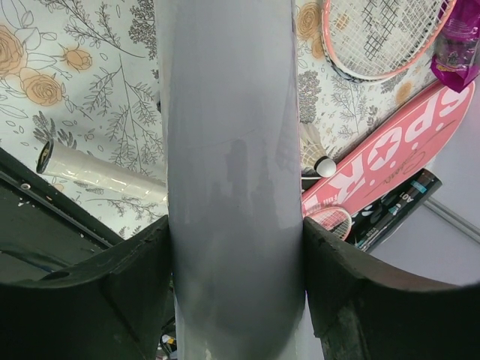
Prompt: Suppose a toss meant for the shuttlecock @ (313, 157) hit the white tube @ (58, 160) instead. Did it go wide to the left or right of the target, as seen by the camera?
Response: left

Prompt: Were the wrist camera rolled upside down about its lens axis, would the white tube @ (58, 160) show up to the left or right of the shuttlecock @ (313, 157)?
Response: right

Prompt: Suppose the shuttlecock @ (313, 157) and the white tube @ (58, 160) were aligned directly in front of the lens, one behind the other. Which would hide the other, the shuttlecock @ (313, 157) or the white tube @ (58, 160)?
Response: the white tube

